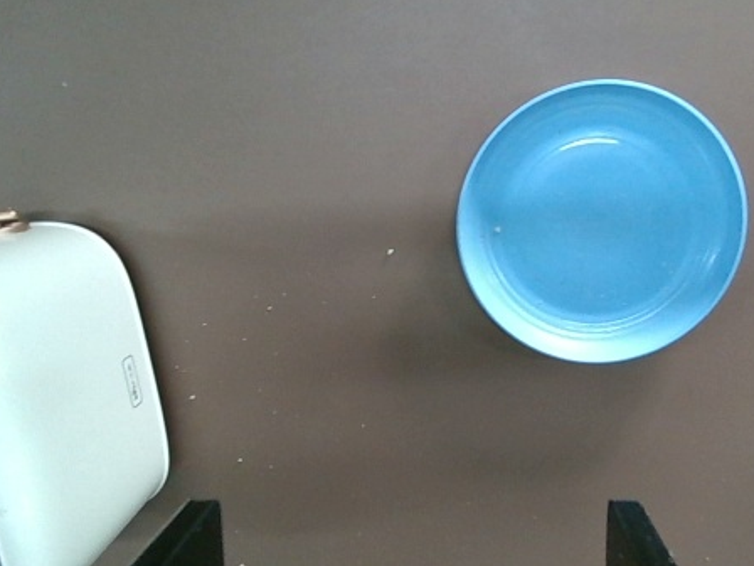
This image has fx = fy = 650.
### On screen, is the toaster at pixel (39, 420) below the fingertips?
no

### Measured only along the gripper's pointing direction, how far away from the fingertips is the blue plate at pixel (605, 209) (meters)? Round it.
about 0.31 meters

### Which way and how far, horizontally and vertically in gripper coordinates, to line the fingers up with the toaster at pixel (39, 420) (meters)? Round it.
left by 0.23 meters, down by 0.04 meters

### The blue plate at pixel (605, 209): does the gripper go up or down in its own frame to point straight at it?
up

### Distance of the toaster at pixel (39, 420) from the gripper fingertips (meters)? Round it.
about 0.31 meters

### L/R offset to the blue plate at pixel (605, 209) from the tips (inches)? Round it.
right by 4 inches

